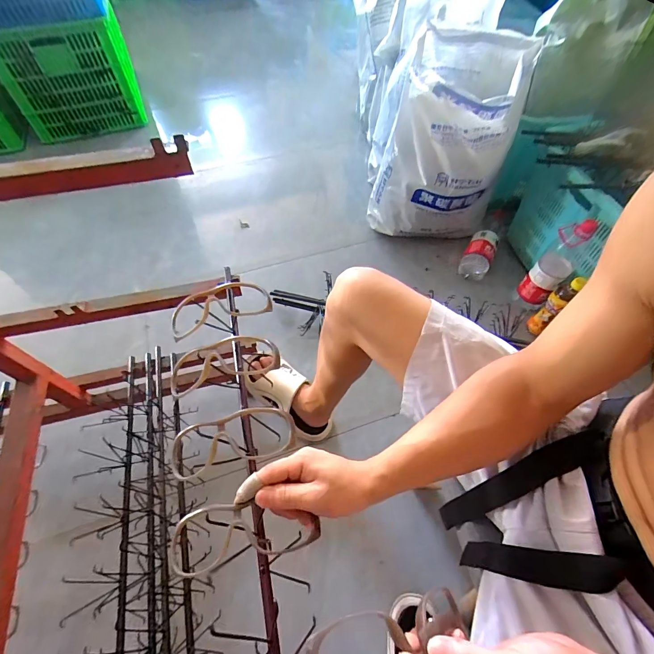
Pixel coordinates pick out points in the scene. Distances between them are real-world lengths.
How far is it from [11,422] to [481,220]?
130.3 cm

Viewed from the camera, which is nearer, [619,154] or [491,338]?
[491,338]

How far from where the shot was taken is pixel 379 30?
176.7 cm

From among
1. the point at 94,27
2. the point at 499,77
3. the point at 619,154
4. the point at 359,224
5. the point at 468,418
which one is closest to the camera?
the point at 468,418

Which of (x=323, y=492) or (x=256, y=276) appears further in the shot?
(x=256, y=276)

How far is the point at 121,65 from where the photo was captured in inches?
63.10

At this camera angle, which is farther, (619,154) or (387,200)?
(387,200)

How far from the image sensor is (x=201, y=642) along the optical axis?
563 millimetres

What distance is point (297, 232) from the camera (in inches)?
48.41

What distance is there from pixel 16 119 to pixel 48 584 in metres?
1.77

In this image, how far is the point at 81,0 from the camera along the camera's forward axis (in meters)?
1.42

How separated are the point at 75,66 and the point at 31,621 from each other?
76.17 inches

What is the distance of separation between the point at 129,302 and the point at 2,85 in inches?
62.00

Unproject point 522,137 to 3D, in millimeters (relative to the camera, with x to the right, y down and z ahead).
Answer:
(554, -536, 1005)

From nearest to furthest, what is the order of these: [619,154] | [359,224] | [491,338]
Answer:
[491,338] < [619,154] < [359,224]

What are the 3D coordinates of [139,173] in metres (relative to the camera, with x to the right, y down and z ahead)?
(-0.205, -0.167, 0.388)

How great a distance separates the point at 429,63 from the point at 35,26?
1.55 meters

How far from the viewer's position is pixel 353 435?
2.812 ft

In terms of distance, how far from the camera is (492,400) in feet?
1.23

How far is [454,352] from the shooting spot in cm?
45.7

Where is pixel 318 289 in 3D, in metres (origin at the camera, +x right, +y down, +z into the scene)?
(-0.028, -0.126, 1.181)

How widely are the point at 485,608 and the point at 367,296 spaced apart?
0.40m

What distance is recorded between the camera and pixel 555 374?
34.6cm
